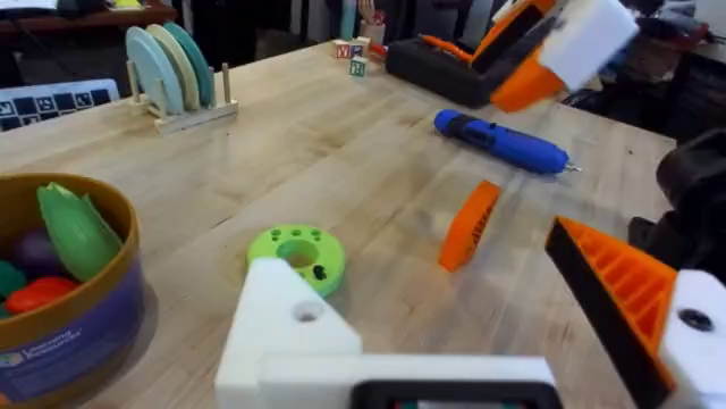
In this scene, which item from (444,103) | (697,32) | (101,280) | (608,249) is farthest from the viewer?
(697,32)

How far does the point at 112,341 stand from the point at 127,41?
1.400 feet

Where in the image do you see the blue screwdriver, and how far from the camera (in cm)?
(498, 143), 61.8 cm

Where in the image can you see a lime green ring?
(297, 250)

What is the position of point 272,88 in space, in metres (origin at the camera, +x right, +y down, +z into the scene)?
(-0.154, -0.213, 0.730)

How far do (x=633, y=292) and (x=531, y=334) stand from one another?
0.863 feet

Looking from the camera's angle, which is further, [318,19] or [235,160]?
[318,19]

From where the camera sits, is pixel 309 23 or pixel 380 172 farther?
pixel 309 23

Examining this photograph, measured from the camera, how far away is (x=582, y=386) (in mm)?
330

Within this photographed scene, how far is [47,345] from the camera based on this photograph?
0.718ft

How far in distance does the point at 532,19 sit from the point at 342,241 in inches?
10.88

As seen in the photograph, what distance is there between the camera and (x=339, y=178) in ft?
1.72

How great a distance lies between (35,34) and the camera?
1165 millimetres

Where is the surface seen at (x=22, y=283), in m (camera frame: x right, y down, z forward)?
(-0.211, 0.047, 0.259)

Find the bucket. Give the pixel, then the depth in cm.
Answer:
(78, 330), 22.9 cm

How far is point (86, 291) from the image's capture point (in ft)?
0.72

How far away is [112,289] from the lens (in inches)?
9.43

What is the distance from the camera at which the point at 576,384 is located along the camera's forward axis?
0.33 metres

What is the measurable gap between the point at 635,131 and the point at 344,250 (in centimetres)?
73.4

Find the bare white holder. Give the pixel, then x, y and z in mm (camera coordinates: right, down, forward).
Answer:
(288,330), at (-18, 31, 104)

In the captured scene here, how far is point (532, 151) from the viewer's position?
1.965 feet
